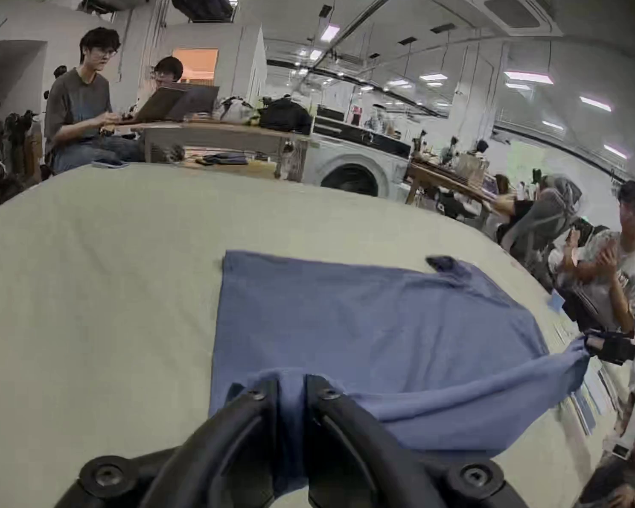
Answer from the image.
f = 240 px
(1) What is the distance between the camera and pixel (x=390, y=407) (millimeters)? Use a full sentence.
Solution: In camera coordinates, pixel (x=390, y=407) has a depth of 178 millimeters.
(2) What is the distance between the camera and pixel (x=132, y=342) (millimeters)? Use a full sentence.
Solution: In camera coordinates, pixel (x=132, y=342) has a depth of 194 millimeters.
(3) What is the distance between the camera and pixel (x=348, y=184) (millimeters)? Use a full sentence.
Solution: In camera coordinates, pixel (x=348, y=184) has a depth of 1351 millimeters.
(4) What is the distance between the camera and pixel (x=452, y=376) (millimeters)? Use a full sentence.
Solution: In camera coordinates, pixel (x=452, y=376) has a depth of 253 millimeters.
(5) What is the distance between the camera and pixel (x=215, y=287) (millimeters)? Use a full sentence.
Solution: In camera coordinates, pixel (x=215, y=287) has a depth of 308 millimeters.
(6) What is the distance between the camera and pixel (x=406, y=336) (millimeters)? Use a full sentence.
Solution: In camera coordinates, pixel (x=406, y=336) has a depth of 307 millimeters.
